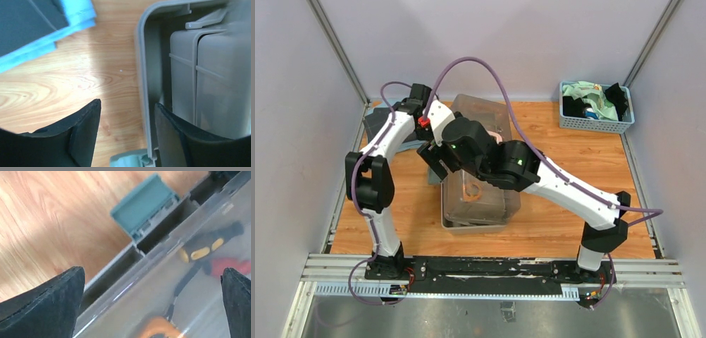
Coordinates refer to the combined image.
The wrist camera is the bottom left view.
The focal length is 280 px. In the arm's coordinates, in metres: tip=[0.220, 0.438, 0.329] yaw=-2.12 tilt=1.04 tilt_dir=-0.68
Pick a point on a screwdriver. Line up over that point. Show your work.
Screwdriver: at (214, 242)
Spot straight below the gripper: (127, 279)
Offset right in the picture ~ 0.093 m
Offset up in the picture ~ 0.039 m
Picture right, in the arm's axes = (cos(yaw), sin(yaw)) = (cos(-2.12), sin(-2.12)) = (-0.522, -0.853)
Picture up, in the arm's axes = (-sin(yaw), cos(yaw)) = (0.853, -0.522)
Move = offset right * picture right + offset up * picture up = 0.093 * (-0.522, -0.853) + 0.039 * (0.853, -0.522) = (-0.015, -0.100) m
New position = tip + move = (0.220, 0.438) + (-0.015, -0.100) = (0.205, 0.338) m
Length of the move = sqrt((-0.015)**2 + (-0.100)**2) = 0.101 m
Lined up already (within 0.02 m)? 0.101 >= 0.02, so no
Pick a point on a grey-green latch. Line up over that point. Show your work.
Grey-green latch: at (146, 207)
Spot straight below the gripper: (127, 279)
Offset right in the picture ~ 0.032 m
Offset up in the picture ~ 0.098 m
Picture right, in the arm's axes = (cos(yaw), sin(yaw)) = (cos(-2.12), sin(-2.12)) = (-0.522, -0.853)
Picture up, in the arm's axes = (-sin(yaw), cos(yaw)) = (0.853, -0.522)
Move = offset right * picture right + offset up * picture up = 0.032 * (-0.522, -0.853) + 0.098 * (0.853, -0.522) = (0.067, -0.078) m
New position = tip + move = (0.220, 0.438) + (0.067, -0.078) = (0.287, 0.360) m
Length of the move = sqrt(0.067**2 + (-0.078)**2) = 0.103 m
Lined up already (within 0.02 m)? 0.103 >= 0.02, so no
